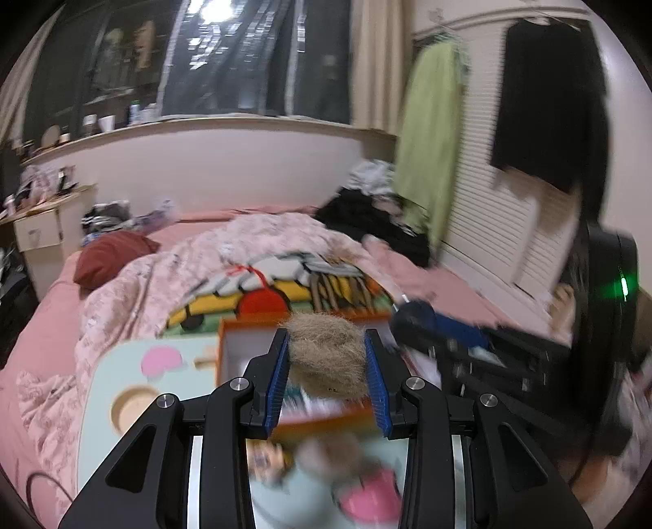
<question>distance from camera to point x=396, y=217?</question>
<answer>approximately 1.317 meters</answer>
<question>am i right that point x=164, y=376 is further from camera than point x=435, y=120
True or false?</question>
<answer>false</answer>
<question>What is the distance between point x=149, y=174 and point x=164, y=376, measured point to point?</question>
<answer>approximately 1.275 meters</answer>
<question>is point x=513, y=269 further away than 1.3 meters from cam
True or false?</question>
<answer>false</answer>
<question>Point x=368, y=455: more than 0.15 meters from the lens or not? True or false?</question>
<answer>true</answer>
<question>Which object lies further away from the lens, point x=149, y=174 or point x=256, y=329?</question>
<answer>point x=149, y=174</answer>
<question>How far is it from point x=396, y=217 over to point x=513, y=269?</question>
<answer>approximately 0.694 meters</answer>
